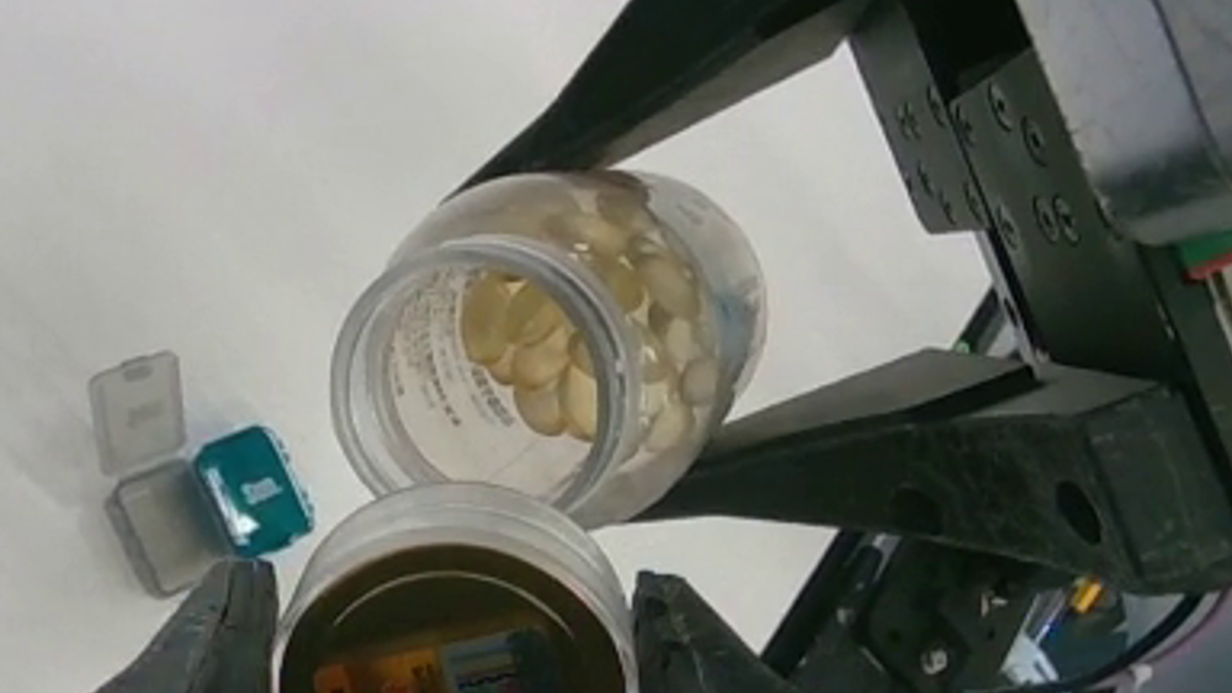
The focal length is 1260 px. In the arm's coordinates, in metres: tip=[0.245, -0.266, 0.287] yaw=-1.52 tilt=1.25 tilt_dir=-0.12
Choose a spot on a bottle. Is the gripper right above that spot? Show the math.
Bottle: at (553, 344)
Spot straight below the gripper: (459, 594)
Offset right in the picture: about 0.006 m
Offset up in the picture: about 0.029 m
Picture right, in the arm's axes = (cos(yaw), sin(yaw)) = (cos(-1.52), sin(-1.52)) = (0.051, -0.999)
Picture up, in the arm's axes = (-sin(yaw), cos(yaw)) = (0.999, 0.051)
Move = offset right * picture right + offset up * picture up = 0.006 * (0.051, -0.999) + 0.029 * (0.999, 0.051) = (0.029, -0.005) m
Target = tip + move = (0.245, -0.266) + (0.029, -0.005) = (0.274, -0.271) m
Distance to move = sqrt(0.029^2 + (-0.005)^2) = 0.029 m
Lined up (within 0.02 m)? 0.029 >= 0.02, so no
